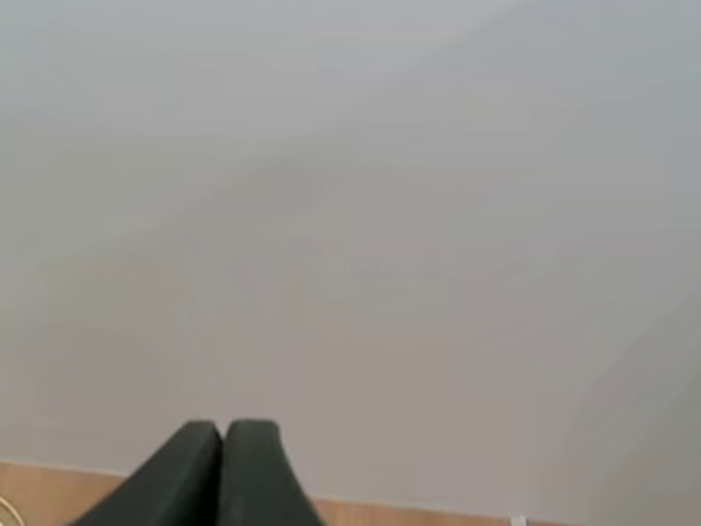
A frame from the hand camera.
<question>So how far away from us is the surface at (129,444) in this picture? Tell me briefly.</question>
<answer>Looking through the camera, the surface at (129,444) is about 25.3 inches away.</answer>
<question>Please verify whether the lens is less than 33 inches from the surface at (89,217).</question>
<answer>yes</answer>
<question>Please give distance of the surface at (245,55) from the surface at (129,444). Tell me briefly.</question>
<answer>As the crow flies, the surface at (245,55) to the surface at (129,444) is 12.7 inches.</answer>
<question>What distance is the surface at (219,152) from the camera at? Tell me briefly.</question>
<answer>The surface at (219,152) appears at a camera distance of 21.5 inches.</answer>
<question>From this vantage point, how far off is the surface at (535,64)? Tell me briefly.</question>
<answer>In this image, the depth of the surface at (535,64) is roughly 20.3 inches.</answer>
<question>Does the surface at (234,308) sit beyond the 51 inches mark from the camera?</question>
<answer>no</answer>
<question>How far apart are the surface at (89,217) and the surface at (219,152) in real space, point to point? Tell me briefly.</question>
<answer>Taking depth into account, the surface at (89,217) and the surface at (219,152) are 4.2 inches apart.</answer>
